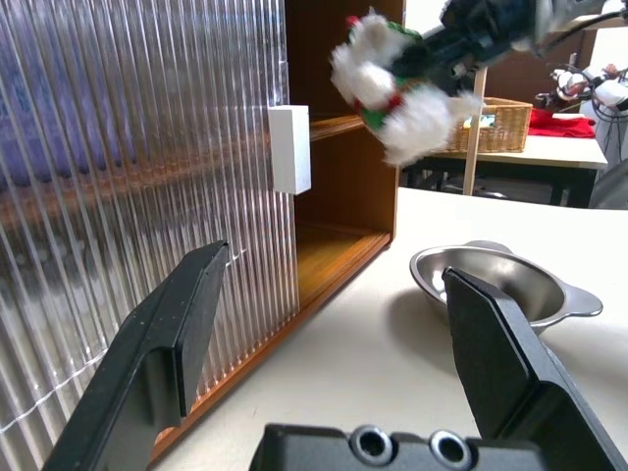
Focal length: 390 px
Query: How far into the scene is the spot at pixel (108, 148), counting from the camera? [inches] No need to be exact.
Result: 7 inches
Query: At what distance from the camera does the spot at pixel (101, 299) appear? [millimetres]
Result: 178 millimetres
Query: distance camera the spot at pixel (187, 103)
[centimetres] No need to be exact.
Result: 20 centimetres
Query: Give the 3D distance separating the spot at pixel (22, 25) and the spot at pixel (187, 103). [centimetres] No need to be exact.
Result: 7 centimetres
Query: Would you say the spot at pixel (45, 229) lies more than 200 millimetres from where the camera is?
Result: No
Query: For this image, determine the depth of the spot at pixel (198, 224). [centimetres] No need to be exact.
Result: 22 centimetres
